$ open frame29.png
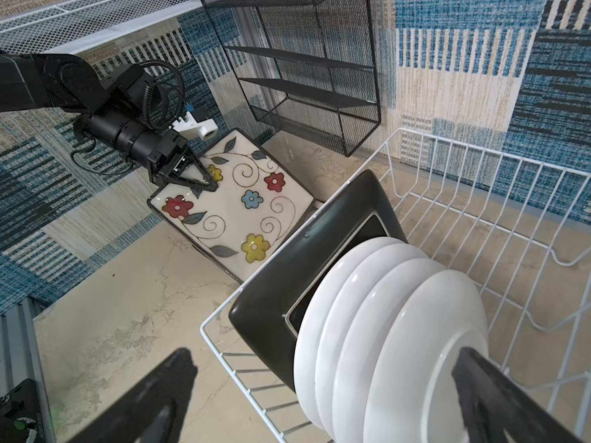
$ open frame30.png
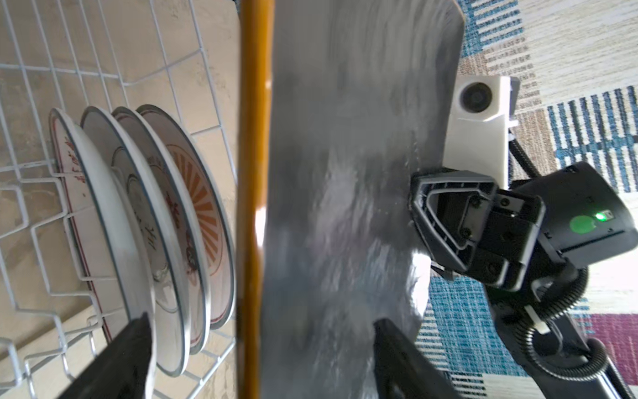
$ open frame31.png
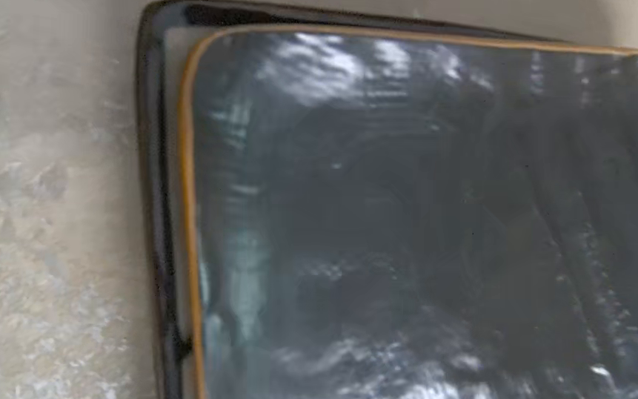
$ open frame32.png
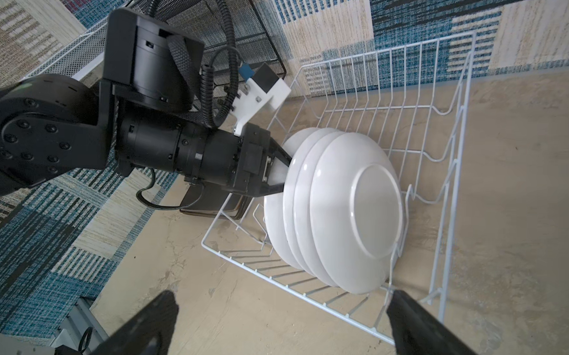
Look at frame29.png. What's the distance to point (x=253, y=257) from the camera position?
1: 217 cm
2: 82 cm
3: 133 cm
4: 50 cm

4: 50 cm

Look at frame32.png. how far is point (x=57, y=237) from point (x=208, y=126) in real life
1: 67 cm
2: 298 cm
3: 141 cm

1: 67 cm

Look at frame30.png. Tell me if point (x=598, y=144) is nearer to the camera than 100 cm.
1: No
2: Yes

2: Yes

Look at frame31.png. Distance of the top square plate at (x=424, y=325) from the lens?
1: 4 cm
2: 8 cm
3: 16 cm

3: 16 cm

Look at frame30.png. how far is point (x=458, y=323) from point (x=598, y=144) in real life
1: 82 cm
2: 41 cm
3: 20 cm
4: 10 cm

2: 41 cm

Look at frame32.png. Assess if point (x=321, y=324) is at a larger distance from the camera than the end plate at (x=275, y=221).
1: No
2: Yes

2: Yes

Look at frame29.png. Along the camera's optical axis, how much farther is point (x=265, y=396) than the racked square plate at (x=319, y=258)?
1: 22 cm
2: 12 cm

2: 12 cm

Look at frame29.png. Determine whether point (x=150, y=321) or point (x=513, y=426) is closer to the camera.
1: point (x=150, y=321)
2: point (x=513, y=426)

2: point (x=513, y=426)

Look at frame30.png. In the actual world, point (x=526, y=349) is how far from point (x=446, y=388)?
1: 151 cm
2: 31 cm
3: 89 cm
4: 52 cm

2: 31 cm

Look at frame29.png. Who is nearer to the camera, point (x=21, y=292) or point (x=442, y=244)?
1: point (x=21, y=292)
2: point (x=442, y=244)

2: point (x=442, y=244)

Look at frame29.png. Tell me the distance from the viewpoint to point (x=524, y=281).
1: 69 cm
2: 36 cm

2: 36 cm

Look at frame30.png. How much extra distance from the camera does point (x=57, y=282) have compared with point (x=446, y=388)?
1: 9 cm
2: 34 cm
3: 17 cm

3: 17 cm

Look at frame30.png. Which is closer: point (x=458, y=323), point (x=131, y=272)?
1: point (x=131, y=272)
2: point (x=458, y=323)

1: point (x=131, y=272)

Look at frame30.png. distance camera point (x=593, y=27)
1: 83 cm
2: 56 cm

2: 56 cm

